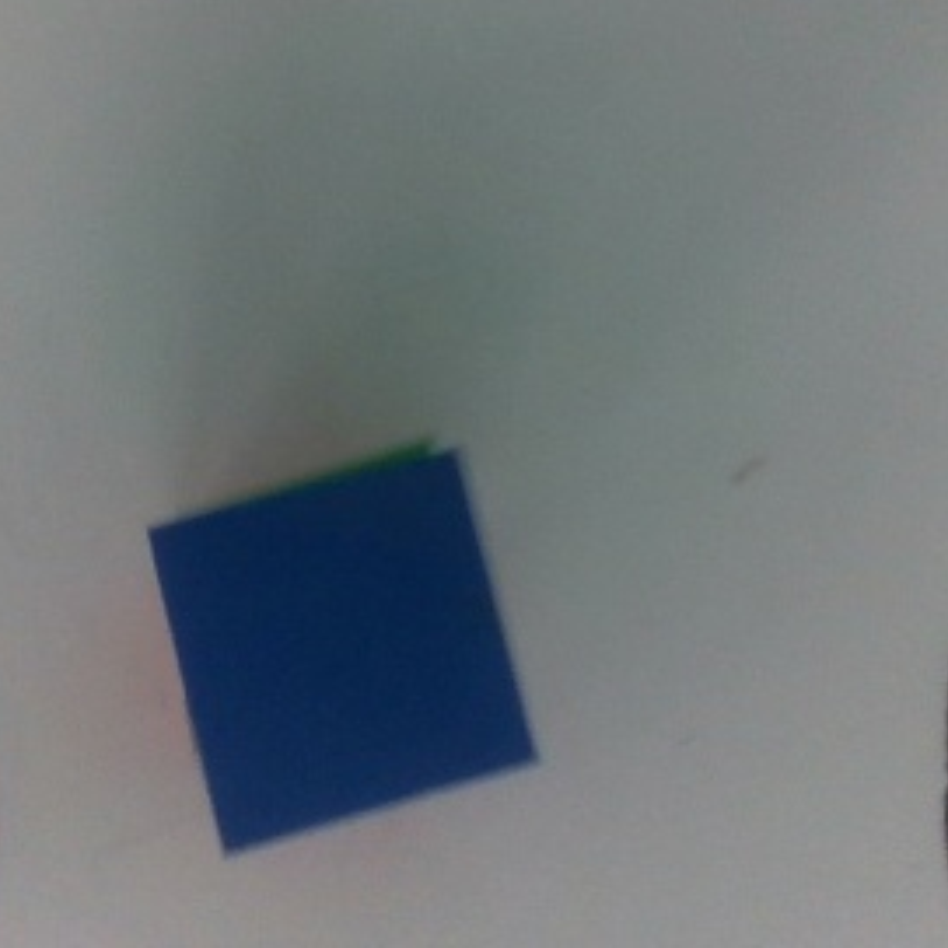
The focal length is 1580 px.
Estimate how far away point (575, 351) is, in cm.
40.9
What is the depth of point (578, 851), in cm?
38.3
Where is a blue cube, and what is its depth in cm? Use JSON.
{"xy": [341, 652], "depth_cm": 24.5}
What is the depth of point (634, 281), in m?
0.415
